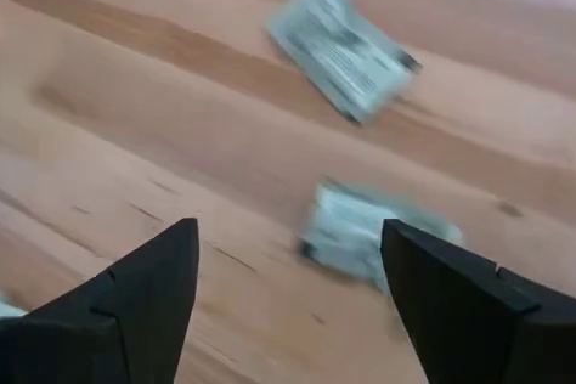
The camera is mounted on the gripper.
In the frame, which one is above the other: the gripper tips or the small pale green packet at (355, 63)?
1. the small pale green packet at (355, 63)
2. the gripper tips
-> 1
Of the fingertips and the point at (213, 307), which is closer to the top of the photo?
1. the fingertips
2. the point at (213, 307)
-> 1
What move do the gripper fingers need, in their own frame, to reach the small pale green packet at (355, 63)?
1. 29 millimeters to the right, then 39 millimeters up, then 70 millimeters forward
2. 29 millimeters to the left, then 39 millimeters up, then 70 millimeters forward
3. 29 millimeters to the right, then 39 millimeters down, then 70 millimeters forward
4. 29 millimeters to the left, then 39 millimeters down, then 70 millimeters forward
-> 1
